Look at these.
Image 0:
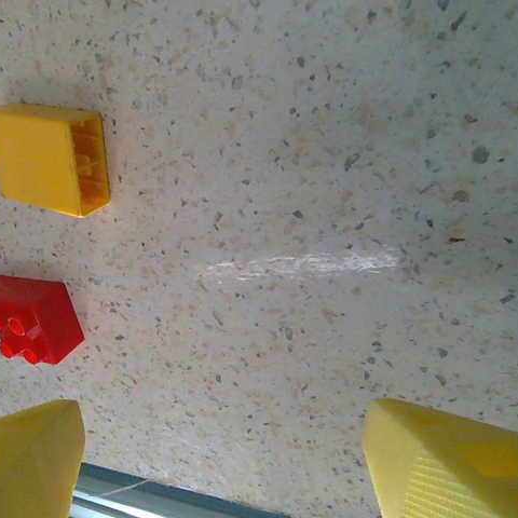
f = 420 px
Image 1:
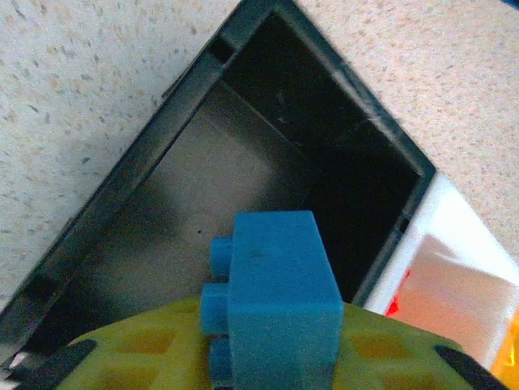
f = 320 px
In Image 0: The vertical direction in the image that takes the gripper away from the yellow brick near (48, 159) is down.
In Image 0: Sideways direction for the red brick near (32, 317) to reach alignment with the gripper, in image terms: right.
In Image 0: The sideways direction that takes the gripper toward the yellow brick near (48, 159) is left.
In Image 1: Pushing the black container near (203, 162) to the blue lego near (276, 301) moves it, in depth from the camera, closer
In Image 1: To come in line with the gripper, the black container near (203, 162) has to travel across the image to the right.
